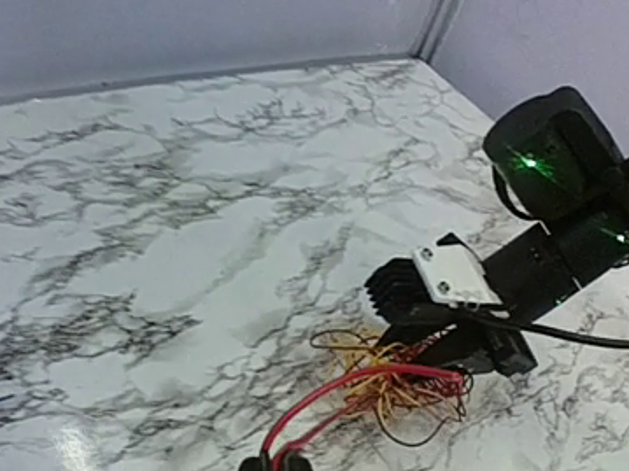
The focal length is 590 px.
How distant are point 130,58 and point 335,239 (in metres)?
0.326

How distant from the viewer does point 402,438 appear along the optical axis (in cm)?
43.1

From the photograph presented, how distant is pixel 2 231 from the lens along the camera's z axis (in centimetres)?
45.0

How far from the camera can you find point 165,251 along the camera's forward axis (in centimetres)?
49.3

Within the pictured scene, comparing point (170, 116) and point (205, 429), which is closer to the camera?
point (205, 429)

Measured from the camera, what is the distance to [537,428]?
46.9cm

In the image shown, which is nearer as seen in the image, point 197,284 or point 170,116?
point 197,284

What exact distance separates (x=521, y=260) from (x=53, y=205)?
1.267ft

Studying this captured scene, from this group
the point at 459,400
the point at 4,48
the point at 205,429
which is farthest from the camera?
the point at 4,48

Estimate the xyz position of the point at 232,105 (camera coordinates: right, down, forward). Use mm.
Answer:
(-96, -151, 673)

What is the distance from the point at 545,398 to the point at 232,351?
0.281m

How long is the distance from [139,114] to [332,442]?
0.401 m

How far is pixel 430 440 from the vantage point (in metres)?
0.435

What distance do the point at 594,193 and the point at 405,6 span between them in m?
0.617

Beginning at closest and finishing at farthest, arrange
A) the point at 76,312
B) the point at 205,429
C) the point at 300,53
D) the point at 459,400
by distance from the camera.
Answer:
the point at 205,429 < the point at 76,312 < the point at 459,400 < the point at 300,53

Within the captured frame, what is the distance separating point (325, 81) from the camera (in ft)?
2.543

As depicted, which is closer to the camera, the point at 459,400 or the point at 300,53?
the point at 459,400

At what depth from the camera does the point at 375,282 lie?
34.1 cm

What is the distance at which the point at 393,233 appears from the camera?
1.952 ft

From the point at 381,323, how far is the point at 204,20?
0.418m

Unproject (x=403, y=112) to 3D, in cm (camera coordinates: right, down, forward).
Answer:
(12.1, -16.3, 77.8)

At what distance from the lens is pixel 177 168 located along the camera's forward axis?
571 mm

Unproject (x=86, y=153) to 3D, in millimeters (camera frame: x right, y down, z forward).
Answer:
(-223, -78, 546)
